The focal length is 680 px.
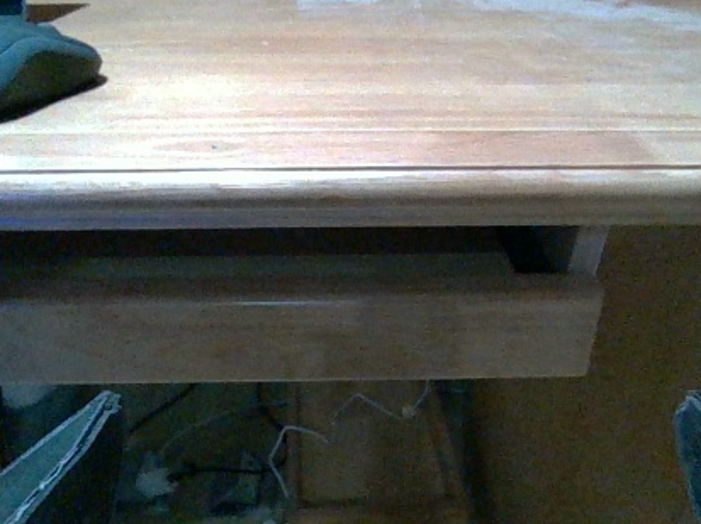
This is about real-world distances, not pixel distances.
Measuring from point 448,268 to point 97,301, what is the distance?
0.526 feet

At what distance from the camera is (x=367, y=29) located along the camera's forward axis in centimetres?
51.1

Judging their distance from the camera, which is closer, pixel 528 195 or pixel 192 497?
pixel 528 195

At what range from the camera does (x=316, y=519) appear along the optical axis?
1.12 m

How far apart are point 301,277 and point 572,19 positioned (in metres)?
0.38

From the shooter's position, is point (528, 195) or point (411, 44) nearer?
point (528, 195)

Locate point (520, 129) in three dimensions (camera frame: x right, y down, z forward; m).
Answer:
(0.078, -0.061, 0.314)

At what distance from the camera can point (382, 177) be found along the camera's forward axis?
26.8cm

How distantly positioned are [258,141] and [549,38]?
0.29 m

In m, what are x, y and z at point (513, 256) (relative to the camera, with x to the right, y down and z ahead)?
(0.078, -0.002, 0.326)

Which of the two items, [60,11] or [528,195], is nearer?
[528,195]

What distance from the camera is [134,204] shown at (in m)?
0.26

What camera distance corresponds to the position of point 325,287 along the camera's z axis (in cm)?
30.6

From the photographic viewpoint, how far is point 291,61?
0.42 metres

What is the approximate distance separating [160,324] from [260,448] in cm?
112.4

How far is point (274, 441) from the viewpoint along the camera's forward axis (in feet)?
4.55

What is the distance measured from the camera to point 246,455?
4.426 ft

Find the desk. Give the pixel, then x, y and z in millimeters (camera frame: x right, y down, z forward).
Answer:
(357, 331), at (3, 32, 309)

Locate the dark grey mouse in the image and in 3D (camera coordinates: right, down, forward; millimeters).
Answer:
(2,65), at (-162, -91, 310)
